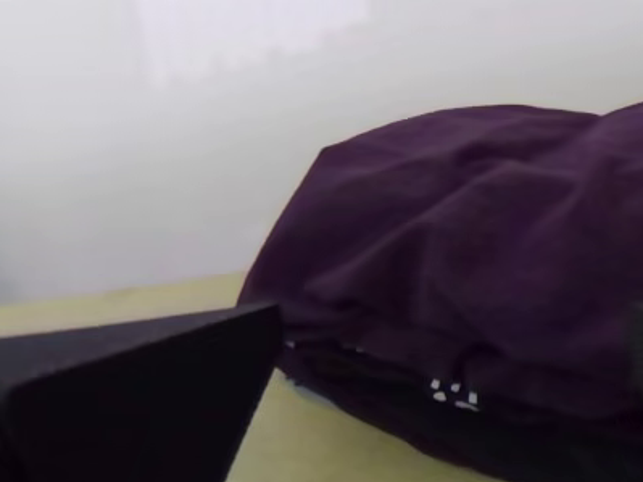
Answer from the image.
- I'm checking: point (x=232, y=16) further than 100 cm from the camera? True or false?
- false
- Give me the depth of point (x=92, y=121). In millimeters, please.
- 699 mm
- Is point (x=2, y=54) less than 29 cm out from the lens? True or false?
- false
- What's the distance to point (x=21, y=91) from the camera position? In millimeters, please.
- 701 mm
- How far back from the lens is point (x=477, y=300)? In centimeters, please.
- 18.6 cm
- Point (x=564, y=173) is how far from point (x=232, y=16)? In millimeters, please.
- 518 mm
